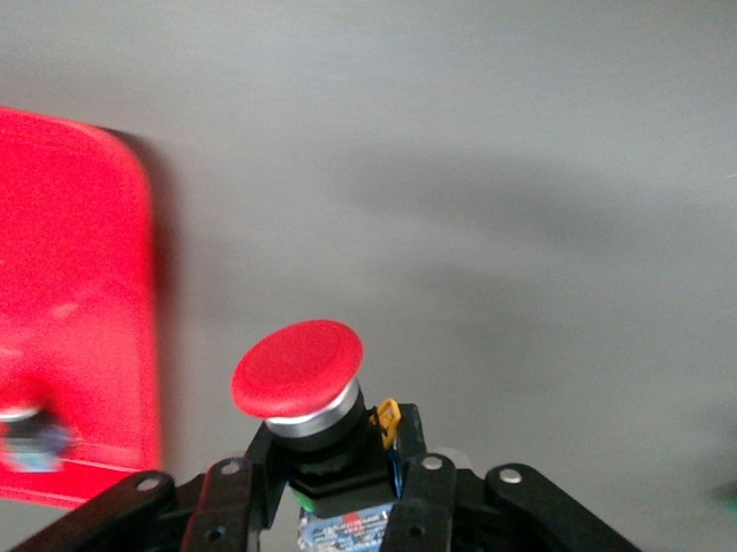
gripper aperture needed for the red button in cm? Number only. 3.6
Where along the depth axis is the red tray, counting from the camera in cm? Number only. 33.0
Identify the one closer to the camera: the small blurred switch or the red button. red button
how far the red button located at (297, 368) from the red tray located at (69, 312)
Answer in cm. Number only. 29.7
